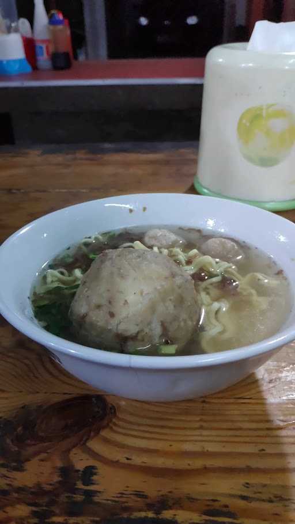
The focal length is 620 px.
What's the end-to-end length of the bottle with blue cap at <59, 41>, in m? Answer in a sentence.
Answer:
In the real world, the longest dimension of the bottle with blue cap at <59, 41> is about 0.19 meters.
Width of the bottle with blue cap at <59, 41> greater than 0.091 meters?
Answer:
No
